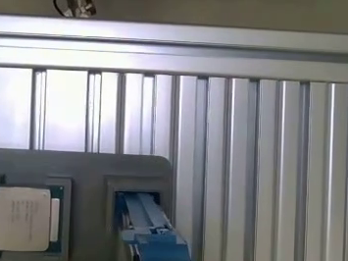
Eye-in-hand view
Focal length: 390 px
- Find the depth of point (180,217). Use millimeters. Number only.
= 284
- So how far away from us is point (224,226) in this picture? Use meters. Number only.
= 0.29
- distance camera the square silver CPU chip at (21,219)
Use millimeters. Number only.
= 241
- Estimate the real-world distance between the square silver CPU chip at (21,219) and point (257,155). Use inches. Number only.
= 7
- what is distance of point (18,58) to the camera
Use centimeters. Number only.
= 26
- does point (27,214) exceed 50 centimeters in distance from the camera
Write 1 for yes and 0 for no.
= 0
